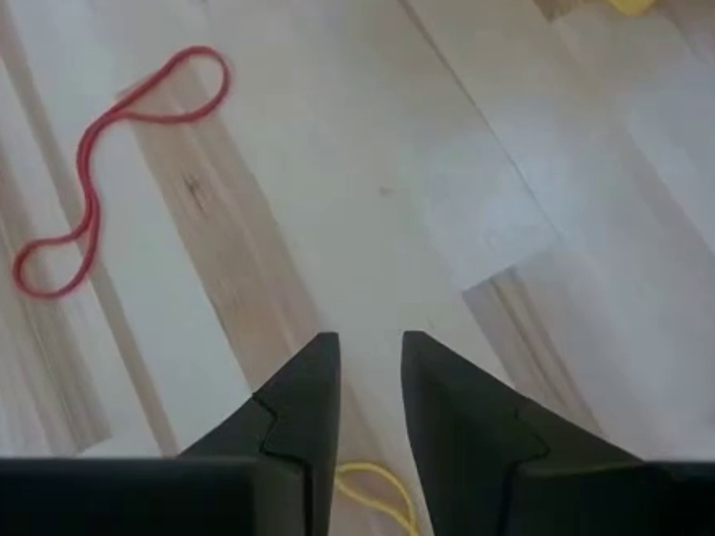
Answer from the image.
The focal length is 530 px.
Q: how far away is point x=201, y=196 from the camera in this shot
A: Roughly 22.3 cm from the viewpoint.
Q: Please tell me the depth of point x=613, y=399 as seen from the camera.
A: Close to 19.7 cm.
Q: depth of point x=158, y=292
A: Its depth is about 21.8 cm.
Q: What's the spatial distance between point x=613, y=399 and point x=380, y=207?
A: Around 11.1 cm.
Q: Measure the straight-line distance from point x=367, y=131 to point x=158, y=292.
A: Around 11.0 cm, point to point.
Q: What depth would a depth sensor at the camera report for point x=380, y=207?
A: Estimated at 21.6 cm.
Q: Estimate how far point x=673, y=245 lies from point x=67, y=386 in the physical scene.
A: I get 24.6 cm.
